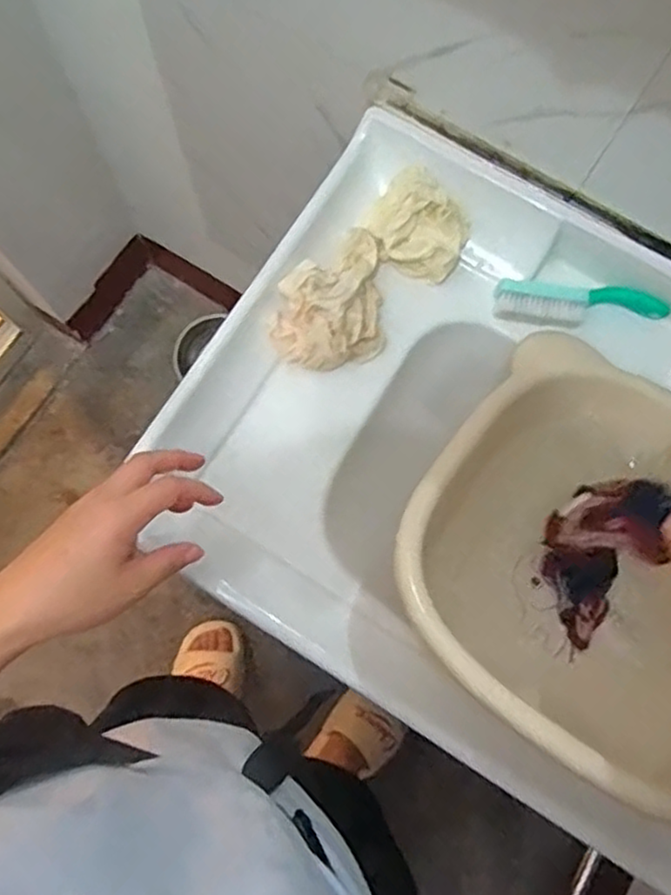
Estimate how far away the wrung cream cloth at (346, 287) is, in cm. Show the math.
Edges: (282, 359), (456, 202)
Physical size parallel to the image plane: about 21.7 cm
Apparent size = sqrt((456 - 282)^2 + (359 - 202)^2) = 234 px
Focal length: about 690 px
Depth = focal length * physical size / apparent size = 690 * 21.7 / 234 = 64.0 cm
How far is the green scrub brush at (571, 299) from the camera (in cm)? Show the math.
Edges: (493, 299), (670, 311)
Physical size parallel to the image plane: about 17.0 cm
Apparent size = sqrt((670 - 493)^2 + (311 - 299)^2) = 177 px
Depth = focal length * physical size / apparent size = 690 * 17.0 / 177 = 66.3 cm
